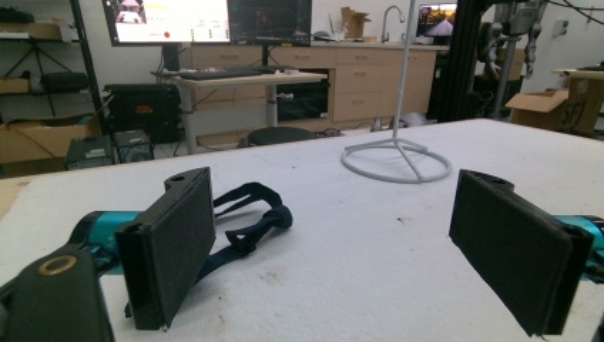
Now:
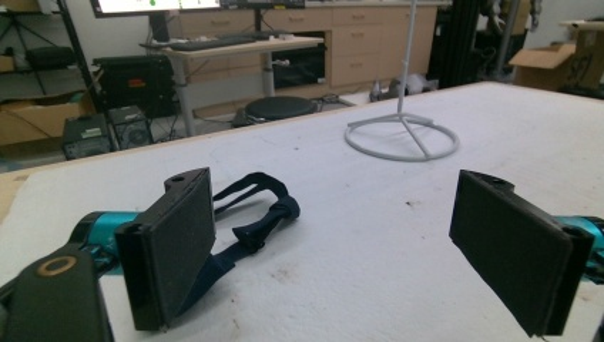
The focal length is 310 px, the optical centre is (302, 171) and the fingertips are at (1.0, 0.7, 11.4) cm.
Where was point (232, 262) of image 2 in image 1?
[223, 264]
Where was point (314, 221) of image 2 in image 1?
[305, 231]
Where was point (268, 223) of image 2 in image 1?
[261, 227]
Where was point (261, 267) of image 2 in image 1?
[250, 269]
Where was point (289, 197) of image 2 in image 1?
[283, 206]
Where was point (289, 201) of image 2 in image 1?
[283, 209]
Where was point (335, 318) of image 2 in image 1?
[320, 318]
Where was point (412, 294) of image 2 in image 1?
[398, 299]
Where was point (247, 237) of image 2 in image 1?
[239, 241]
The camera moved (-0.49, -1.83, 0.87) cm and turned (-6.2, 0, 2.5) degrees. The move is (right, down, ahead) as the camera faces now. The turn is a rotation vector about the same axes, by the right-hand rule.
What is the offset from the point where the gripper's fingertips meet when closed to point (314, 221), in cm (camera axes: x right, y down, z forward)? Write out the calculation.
Match in image 1: (305, 231)
Lens distortion: small
Corrected for the turn = (305, 231) rotated by (6.2, 0, -2.5) degrees = (307, 197)
Parallax in y = 197 − 221 = -24 px
Pixels from centre = 197 − 171 = 26 px
Depth = (focal length × move down − pixels from centre × move ahead) / parallax = (310 × (-1.83) − 26 × 0.87) / (-24) = (-567.3 − 22.62) / (-24) = -589.92 / (-24) = 24.6 cm
Right of the camera = (x − centre x) × depth / focal length = (314 − 302) × 24.6 / 310 = 1.0 cm
Down from the camera = (y − centre y) × depth / focal length = (221 − 171) × 24.6 / 310 = 4.0 cm
Offset = (right, down, depth) − fingertips = (1.0, 4.0, 24.6) − (1.0, 0.7, 11.4) = (0.0, 3.3, 13.2) cm
Between the fingers? no
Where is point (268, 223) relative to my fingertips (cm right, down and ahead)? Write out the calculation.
Match in image 1: (261, 227)
Lens distortion: small
Corrected for the turn = (261, 227) rotated by (6.2, 0, -2.5) degrees = (263, 195)
Parallax in y = 195 − 223 = -28 px
Pixels from centre = 195 − 171 = 24 px
Depth = (focal length × move down − pixels from centre × move ahead) / parallax = (310 × (-1.83) − 24 × 0.87) / (-28) = (-567.3 − 20.88) / (-28) = -588.18 / (-28) = 21.0 cm
Right of the camera = (x − centre x) × depth / focal length = (268 − 302) × 21.0 / 310 = -2.3 cm
Down from the camera = (y − centre y) × depth / focal length = (223 − 171) × 21.0 / 310 = 3.5 cm
Offset = (right, down, depth) − fingertips = (-2.3, 3.5, 21.0) − (1.0, 0.7, 11.4) = (-3.3, 2.8, 9.6) cm
Between the fingers? no
